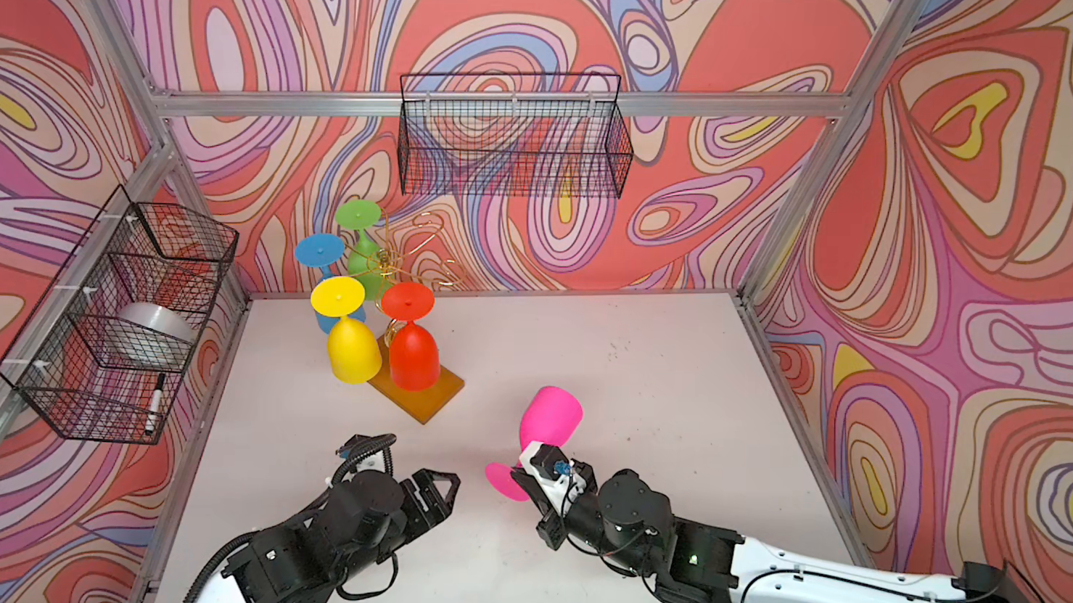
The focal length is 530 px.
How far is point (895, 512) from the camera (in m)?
0.84
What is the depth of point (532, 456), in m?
0.61
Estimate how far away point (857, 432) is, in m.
0.93
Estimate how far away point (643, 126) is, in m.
1.00
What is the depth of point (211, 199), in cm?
107.2
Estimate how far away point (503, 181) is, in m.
1.08
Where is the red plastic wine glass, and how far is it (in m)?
(414, 361), 0.851 m
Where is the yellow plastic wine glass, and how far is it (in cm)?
(355, 354), 82.8 cm
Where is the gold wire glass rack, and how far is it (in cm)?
(386, 266), 83.8 cm
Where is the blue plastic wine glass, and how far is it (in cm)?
(321, 250), 82.4 cm
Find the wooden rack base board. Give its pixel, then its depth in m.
(424, 404), 1.027 m
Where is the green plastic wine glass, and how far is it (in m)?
(365, 262), 0.838 m
